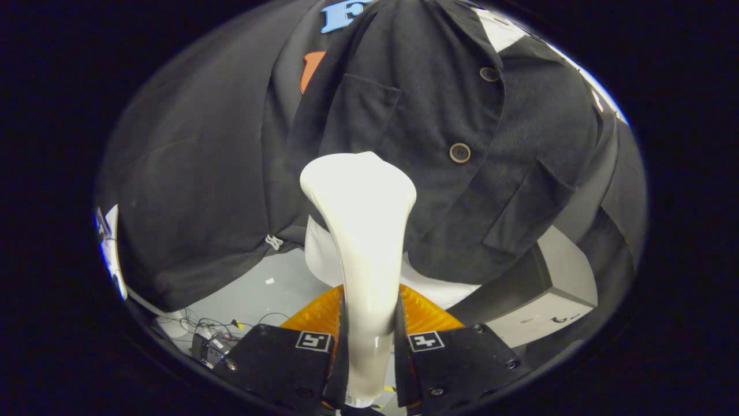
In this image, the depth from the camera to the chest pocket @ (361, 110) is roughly 17 centimetres.
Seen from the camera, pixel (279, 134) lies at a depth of 76 centimetres.
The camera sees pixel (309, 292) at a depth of 100 centimetres.
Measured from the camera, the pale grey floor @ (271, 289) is 95 centimetres away.
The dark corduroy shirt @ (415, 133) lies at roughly 17 centimetres from the camera.
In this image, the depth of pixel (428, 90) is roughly 15 centimetres.
